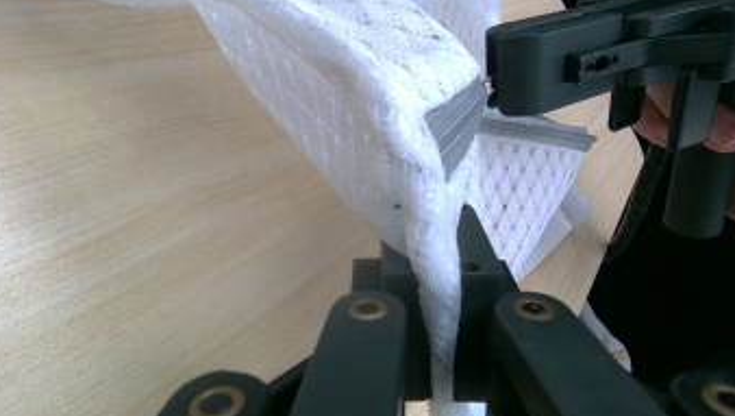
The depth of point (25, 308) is 102 mm.
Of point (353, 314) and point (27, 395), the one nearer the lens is point (353, 314).
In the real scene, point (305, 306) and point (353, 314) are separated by 83 mm, point to point.
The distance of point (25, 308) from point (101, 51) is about 72 mm.
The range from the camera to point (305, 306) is 151 mm.
